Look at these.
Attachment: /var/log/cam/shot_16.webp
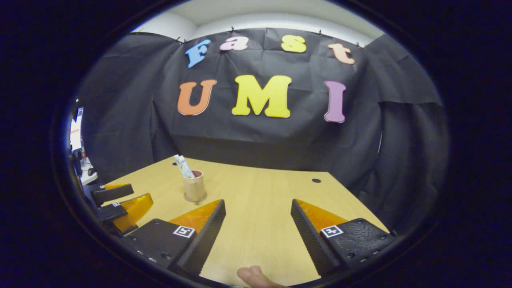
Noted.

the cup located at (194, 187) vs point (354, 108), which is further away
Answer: point (354, 108)
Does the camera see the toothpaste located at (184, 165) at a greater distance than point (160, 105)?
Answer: No
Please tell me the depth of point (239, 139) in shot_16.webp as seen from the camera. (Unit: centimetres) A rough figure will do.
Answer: Roughly 72 centimetres from the viewpoint.
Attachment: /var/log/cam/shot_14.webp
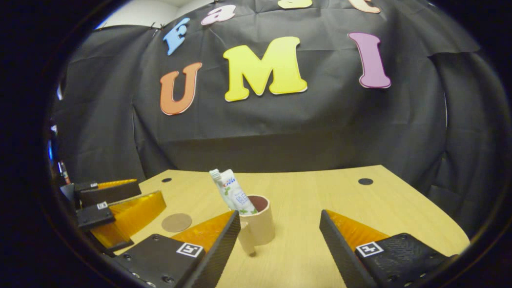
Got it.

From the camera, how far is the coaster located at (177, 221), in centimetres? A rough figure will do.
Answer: Depth: 33 centimetres.
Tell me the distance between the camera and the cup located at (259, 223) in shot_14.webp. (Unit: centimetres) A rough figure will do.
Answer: 23 centimetres, roughly.
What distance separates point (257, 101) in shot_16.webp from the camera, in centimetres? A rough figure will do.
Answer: It's roughly 69 centimetres from the lens.
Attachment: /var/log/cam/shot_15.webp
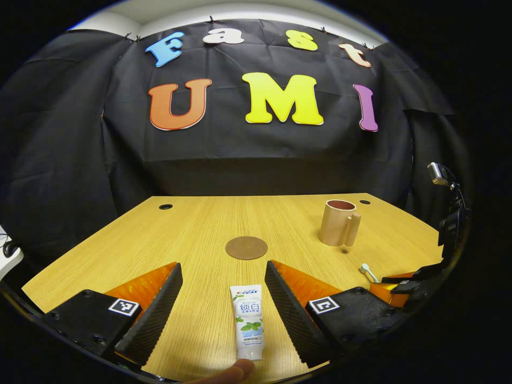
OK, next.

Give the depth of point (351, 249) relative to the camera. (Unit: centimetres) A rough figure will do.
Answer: About 32 centimetres.
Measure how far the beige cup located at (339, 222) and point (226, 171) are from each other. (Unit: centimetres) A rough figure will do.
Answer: 49 centimetres or so.
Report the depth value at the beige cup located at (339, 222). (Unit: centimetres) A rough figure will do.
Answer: Maybe 32 centimetres.
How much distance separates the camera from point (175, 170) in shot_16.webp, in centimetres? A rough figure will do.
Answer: The camera is 59 centimetres from point (175, 170) in shot_16.webp.
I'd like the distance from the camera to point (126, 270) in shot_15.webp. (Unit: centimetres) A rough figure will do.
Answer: 21 centimetres, roughly.
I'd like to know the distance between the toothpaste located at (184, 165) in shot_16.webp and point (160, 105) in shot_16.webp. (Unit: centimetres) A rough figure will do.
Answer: About 68 centimetres apart.
